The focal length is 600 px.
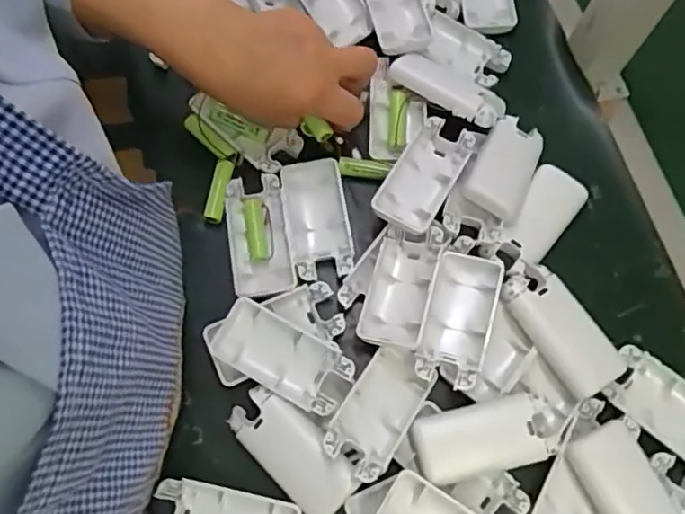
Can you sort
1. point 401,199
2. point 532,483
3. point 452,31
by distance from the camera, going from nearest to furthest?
point 532,483 → point 401,199 → point 452,31

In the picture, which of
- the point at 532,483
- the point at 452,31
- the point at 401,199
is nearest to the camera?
the point at 532,483

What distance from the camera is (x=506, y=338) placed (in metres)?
0.438

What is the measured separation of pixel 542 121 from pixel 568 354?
0.195 metres

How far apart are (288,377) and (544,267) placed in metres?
0.201

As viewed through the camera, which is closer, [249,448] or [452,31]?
[249,448]

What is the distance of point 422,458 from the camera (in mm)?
391

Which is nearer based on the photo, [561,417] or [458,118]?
[561,417]

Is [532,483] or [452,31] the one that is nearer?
[532,483]

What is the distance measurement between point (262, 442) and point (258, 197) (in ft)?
0.591

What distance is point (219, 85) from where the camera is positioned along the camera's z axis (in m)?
0.407

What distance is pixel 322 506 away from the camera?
0.385m

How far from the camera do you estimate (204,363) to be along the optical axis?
16.88 inches

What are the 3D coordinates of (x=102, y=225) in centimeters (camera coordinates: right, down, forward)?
(-12.1, -1.6, 30.1)

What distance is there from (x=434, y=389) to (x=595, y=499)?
0.405 ft

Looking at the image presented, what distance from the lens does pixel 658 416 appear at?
0.417 metres

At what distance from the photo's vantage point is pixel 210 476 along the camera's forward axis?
1.316 ft

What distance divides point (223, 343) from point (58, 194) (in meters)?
0.178

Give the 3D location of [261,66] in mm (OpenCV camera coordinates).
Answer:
(-55, -129, 401)

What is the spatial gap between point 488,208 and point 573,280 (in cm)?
8.2

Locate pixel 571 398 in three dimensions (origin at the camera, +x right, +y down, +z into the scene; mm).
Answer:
(158, 98, 411)

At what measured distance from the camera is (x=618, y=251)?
459 millimetres

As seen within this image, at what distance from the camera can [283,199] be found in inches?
17.99
